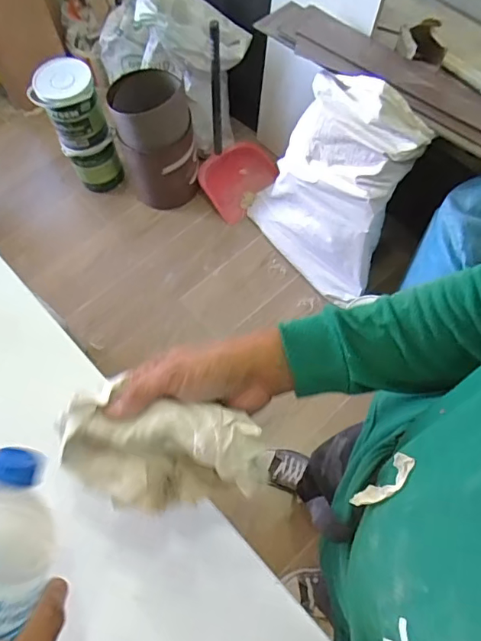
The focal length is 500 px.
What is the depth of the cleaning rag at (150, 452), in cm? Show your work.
Opposite edges: (61, 417), (258, 485)
Physical size ≈ 17.9 cm
Size in the image = √((258 − 61)² + (485 − 417)²) = 208 px
Depth = focal length × physical size ÷ size in the image = 500 × 17.9 ÷ 208 = 43.0 cm
